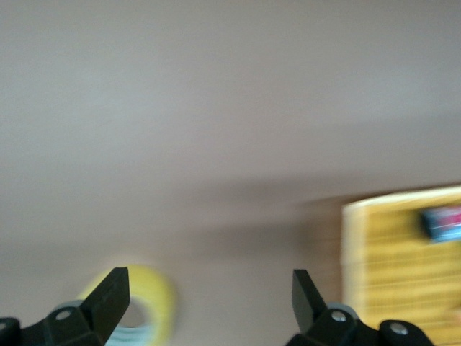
Prompt: Quick one: gripper-relative move to the tape at x=148, y=303, all three components?
A) right: 9.6 centimetres, then up: 12.7 centimetres, then forward: 17.9 centimetres
B) right: 9.6 centimetres, then down: 12.7 centimetres, then forward: 17.9 centimetres
C) left: 9.6 centimetres, then up: 12.7 centimetres, then forward: 17.9 centimetres
D) left: 9.6 centimetres, then down: 12.7 centimetres, then forward: 17.9 centimetres
Response: D

